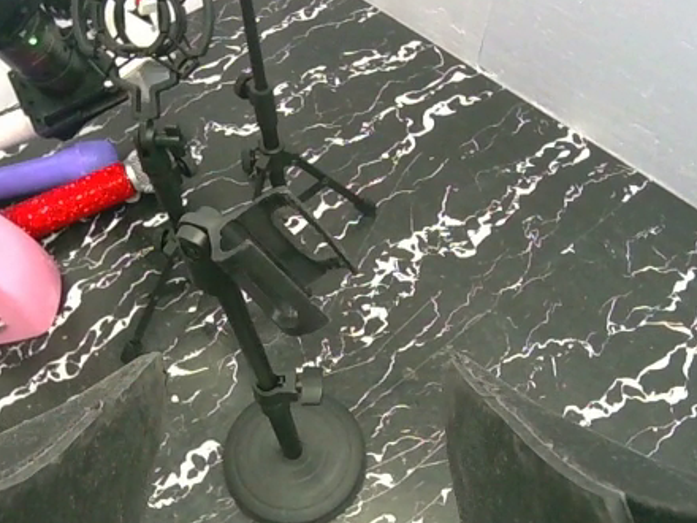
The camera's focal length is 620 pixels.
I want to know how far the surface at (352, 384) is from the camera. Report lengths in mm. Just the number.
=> 536
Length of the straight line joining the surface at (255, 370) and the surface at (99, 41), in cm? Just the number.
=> 24.4
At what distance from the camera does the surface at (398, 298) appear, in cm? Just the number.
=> 58.4
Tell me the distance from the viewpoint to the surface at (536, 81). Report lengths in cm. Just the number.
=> 71.4
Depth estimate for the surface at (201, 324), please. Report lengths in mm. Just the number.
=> 573
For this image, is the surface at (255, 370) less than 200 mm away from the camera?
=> Nope.
